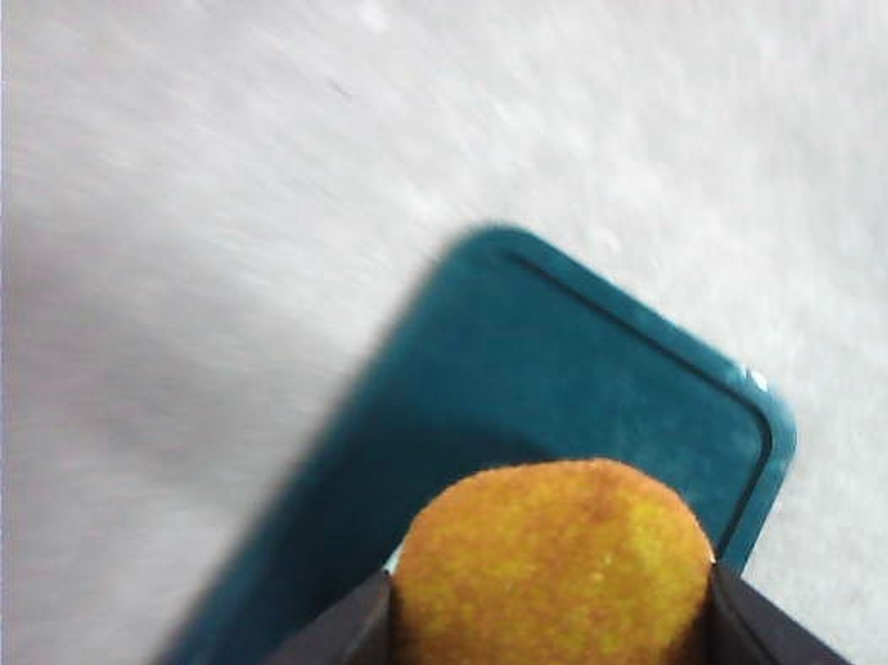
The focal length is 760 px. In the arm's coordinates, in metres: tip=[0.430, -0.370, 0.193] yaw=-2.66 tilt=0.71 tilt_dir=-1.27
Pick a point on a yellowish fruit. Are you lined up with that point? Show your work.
Yellowish fruit: at (551, 627)
Spot straight below the gripper: (559, 590)
Gap right in the image ~ -0.004 m
Gap up in the image ~ -0.006 m
Image right, in the arm's axes = (cos(yaw), sin(yaw)) = (cos(-2.66), sin(-2.66)) = (-0.886, -0.463)
Image up, in the arm's axes = (-sin(yaw), cos(yaw)) = (0.463, -0.886)
Move = gap right * image right + gap up * image up = -0.004 * (-0.886, -0.463) + (-0.006) * (0.463, -0.886) = (0.001, 0.007) m
New position = tip + move = (0.430, -0.370) + (0.001, 0.007) = (0.431, -0.363) m
Distance to move = sqrt(0.001**2 + 0.007**2) = 0.007 m
Lined up (within 0.02 m)? 0.007 < 0.02, so yes
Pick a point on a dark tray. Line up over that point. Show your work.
Dark tray: at (557, 372)
Spot straight below the gripper: (559, 590)
Gap right in the image ~ 0.025 m
Gap up in the image ~ 0.104 m
Image right, in the arm's axes = (cos(yaw), sin(yaw)) = (cos(-2.66), sin(-2.66)) = (-0.886, -0.463)
Image up, in the arm's axes = (-sin(yaw), cos(yaw)) = (0.463, -0.886)
Move = gap right * image right + gap up * image up = 0.025 * (-0.886, -0.463) + 0.104 * (0.463, -0.886) = (0.026, -0.104) m
New position = tip + move = (0.430, -0.370) + (0.026, -0.104) = (0.456, -0.474) m
Distance to move = sqrt(0.026**2 + (-0.104)**2) = 0.107 m
Lined up before the move (within 0.02 m)? 0.107 >= 0.02, so no
